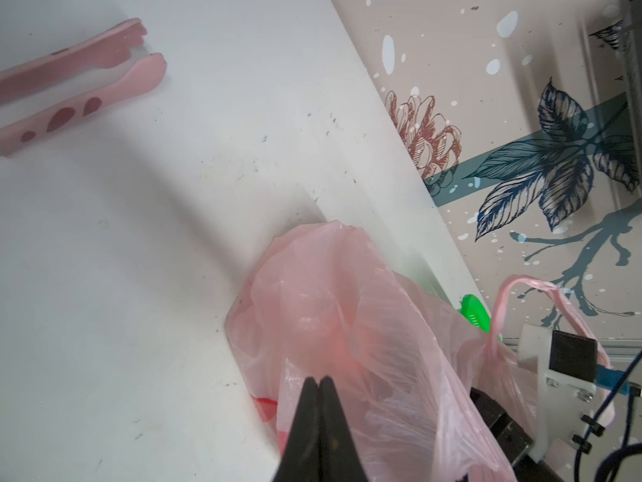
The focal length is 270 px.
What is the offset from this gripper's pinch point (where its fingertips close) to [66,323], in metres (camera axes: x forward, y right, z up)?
(0.073, -0.158, 0.000)

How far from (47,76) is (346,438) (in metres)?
0.260

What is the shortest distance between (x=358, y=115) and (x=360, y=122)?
0.045 feet

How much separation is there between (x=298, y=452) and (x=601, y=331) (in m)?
1.087

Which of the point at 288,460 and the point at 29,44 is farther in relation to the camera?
the point at 29,44

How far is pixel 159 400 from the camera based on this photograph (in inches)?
7.72

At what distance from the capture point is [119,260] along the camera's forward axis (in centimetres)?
19.4

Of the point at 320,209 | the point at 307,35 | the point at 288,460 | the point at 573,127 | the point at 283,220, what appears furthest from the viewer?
the point at 573,127

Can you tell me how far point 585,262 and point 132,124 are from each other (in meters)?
0.945

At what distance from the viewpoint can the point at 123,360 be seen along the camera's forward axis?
7.30 inches

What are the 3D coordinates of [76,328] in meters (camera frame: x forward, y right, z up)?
(0.171, -0.157, -0.052)

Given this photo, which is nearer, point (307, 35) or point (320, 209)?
point (320, 209)

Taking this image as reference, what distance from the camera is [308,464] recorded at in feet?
0.203

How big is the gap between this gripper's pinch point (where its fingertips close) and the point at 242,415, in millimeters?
184

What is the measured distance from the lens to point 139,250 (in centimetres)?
20.5

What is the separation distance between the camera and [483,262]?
79.2 cm

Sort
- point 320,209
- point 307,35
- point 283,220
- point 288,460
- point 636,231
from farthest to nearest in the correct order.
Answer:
1. point 636,231
2. point 307,35
3. point 320,209
4. point 283,220
5. point 288,460

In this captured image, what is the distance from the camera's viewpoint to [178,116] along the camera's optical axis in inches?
9.77

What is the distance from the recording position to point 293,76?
38.7 cm

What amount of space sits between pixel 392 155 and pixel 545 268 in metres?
0.527

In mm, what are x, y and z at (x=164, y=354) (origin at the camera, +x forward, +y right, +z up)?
(204, -119, -79)

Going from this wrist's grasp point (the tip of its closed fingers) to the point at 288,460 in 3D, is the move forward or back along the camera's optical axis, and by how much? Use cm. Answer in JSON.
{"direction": "back", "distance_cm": 3.2}

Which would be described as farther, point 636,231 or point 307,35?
point 636,231

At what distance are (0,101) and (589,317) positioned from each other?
1160mm

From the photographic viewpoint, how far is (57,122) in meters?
0.169

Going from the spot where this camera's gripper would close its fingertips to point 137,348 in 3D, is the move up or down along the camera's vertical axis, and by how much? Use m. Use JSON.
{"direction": "down", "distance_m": 0.023}

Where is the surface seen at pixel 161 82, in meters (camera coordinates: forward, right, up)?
(0.243, -0.147, 0.136)
